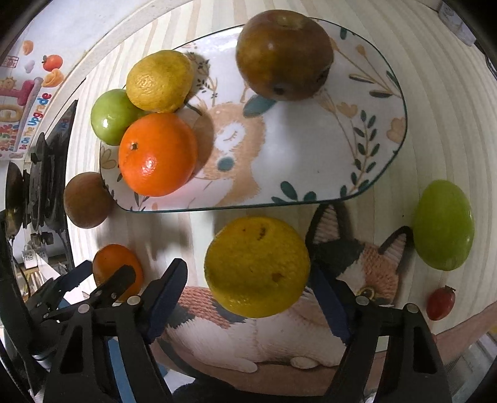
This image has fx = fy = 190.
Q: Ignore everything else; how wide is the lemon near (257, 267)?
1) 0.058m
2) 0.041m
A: 1
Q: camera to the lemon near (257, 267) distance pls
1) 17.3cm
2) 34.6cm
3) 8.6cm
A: 3
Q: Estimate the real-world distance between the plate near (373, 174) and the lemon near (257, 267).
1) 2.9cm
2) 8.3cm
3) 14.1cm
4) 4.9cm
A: 2
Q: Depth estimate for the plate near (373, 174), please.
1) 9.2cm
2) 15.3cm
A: 1
